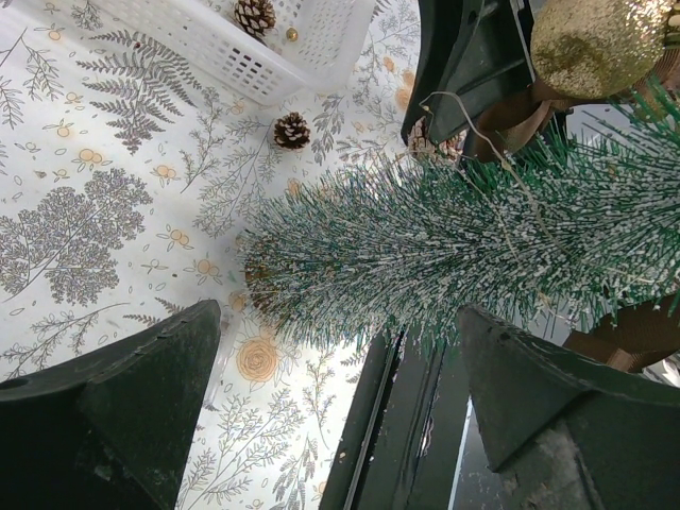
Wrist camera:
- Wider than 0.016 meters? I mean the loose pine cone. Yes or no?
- yes
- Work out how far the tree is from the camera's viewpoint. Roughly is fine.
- 0.19 meters or so.
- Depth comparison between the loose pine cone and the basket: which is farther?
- The loose pine cone lies farther out.
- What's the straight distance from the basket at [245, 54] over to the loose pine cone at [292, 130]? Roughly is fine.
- Just about 0.09 meters.
